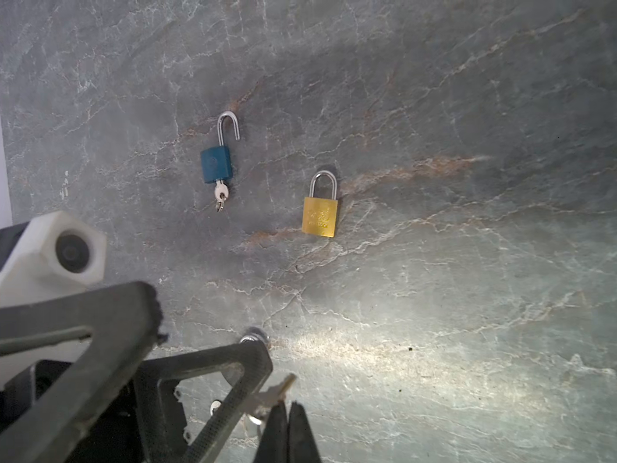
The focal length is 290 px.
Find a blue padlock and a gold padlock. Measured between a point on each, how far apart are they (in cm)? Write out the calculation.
Blue padlock: at (215, 158), depth ~ 24.2 cm
Gold padlock: at (320, 209), depth ~ 20.5 cm
Gap in the image plane ~ 9.4 cm
Depth gap = 24.2 - 20.5 = 3.7 cm
Total distance = sqrt(gap in the image plane**2 + depth gap**2) = sqrt(9.4**2 + 3.7**2) = 10.1 cm
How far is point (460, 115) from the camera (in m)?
0.170
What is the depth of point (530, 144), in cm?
15.7
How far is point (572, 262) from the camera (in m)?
0.155
